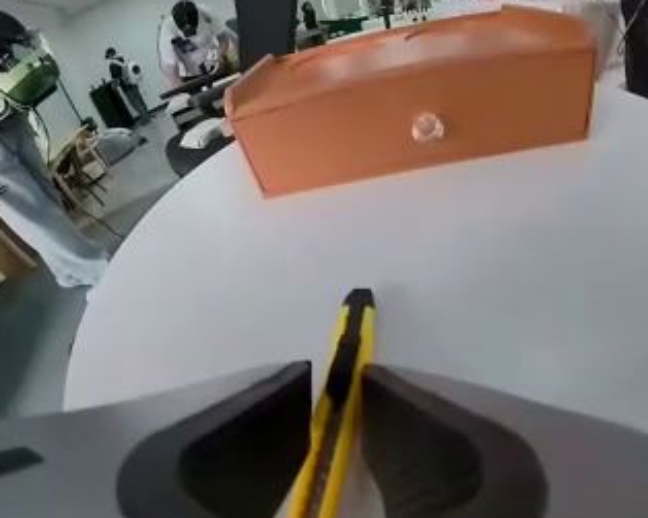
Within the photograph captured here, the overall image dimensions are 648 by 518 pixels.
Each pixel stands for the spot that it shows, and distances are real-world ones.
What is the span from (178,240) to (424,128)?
0.190 meters

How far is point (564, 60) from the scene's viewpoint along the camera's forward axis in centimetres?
13.1

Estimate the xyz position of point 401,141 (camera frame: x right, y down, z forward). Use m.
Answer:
(0.049, -0.074, 0.183)

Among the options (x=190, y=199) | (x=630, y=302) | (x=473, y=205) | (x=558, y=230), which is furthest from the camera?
(x=190, y=199)

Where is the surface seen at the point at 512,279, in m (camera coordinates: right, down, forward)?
(0.080, 0.011, 0.121)

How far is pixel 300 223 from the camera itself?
0.194 meters

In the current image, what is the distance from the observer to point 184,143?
42.37 inches

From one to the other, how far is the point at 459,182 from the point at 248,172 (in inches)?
7.16

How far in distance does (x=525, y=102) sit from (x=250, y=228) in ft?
0.642

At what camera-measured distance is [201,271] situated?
0.628ft

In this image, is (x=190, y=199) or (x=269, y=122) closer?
(x=269, y=122)

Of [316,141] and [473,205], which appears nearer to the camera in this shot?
[473,205]

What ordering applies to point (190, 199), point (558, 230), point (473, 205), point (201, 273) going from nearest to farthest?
point (558, 230) < point (473, 205) < point (201, 273) < point (190, 199)

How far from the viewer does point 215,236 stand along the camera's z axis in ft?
0.700

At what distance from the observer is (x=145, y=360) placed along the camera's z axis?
154 millimetres

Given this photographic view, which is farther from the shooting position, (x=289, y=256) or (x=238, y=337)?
(x=289, y=256)

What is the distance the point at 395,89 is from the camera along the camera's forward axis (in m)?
0.160

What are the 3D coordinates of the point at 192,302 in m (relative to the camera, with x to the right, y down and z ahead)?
(-0.075, 0.026, 0.174)

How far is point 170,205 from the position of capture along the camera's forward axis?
274mm

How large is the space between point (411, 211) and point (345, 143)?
0.203 feet

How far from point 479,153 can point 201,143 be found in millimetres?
1063

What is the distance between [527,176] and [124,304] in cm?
26.7

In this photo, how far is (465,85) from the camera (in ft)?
0.502
